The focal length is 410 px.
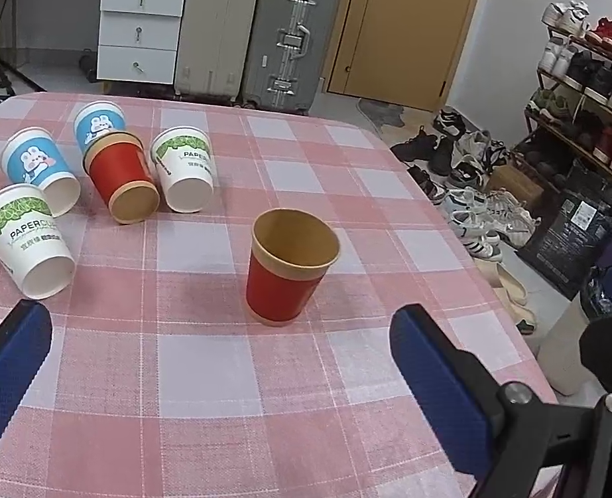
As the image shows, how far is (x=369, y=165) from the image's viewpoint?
668 mm

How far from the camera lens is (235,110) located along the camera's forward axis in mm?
699

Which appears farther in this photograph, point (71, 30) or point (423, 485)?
point (71, 30)

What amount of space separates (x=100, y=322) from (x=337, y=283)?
238 millimetres

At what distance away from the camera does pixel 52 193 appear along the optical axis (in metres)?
0.348

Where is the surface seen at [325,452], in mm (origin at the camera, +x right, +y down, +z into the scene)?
(21, 155, 285)

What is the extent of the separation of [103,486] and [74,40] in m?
2.245

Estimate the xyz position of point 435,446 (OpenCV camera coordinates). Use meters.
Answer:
(0.118, 0.170, 0.310)

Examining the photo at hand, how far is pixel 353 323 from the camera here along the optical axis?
1.292ft

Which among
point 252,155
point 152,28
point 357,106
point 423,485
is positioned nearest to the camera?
point 423,485

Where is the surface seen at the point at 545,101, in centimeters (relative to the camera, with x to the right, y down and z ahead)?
(119.7, -63.3, 163.5)

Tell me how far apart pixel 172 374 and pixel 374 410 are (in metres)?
0.168

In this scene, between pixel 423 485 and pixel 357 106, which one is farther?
pixel 357 106

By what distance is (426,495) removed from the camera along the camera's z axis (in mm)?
273

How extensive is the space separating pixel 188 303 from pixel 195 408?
0.105 m

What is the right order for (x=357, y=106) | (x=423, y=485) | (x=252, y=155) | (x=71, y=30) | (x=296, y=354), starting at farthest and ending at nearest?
(x=357, y=106)
(x=71, y=30)
(x=252, y=155)
(x=296, y=354)
(x=423, y=485)

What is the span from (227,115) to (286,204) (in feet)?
0.859

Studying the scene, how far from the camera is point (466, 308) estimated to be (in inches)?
18.03

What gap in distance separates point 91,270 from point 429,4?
2.597 m

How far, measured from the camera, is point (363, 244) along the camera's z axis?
0.494m

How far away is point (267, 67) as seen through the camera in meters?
1.668

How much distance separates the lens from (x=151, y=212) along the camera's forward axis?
1.352 feet

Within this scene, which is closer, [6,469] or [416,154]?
[6,469]
